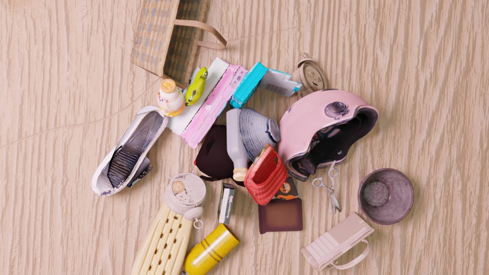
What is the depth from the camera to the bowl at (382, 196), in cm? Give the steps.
Edges: (357, 196), (414, 196)
Real span across the line of sight ≈ 14.8 cm
Span in the image = 414 - 357 = 57 px
Focal length ≈ 400 px
Distance from the camera = focal length * real span / span in the image = 400 * 14.8 / 57 = 103.9 cm
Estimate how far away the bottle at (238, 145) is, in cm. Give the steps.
Edges: (230, 109), (243, 181)
Real span across the line of sight ≈ 16.7 cm
Span in the image = sqrt((243 - 230)^2 + (181 - 109)^2) = 73 px
Distance from the camera = focal length * real span / span in the image = 400 * 16.7 / 73 = 91.5 cm
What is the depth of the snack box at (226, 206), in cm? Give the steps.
Edges: (229, 183), (222, 223)
Real span across the line of sight ≈ 10.0 cm
Span in the image = sqrt((229 - 222)^2 + (223 - 183)^2) = 41 px
Distance from the camera = focal length * real span / span in the image = 400 * 10.0 / 41 = 97.6 cm
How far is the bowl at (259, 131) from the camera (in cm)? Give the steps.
Edges: (252, 109), (252, 161)
Real span across the line of sight ≈ 11.9 cm
Span in the image = 161 - 109 = 52 px
Distance from the camera = focal length * real span / span in the image = 400 * 11.9 / 52 = 91.5 cm
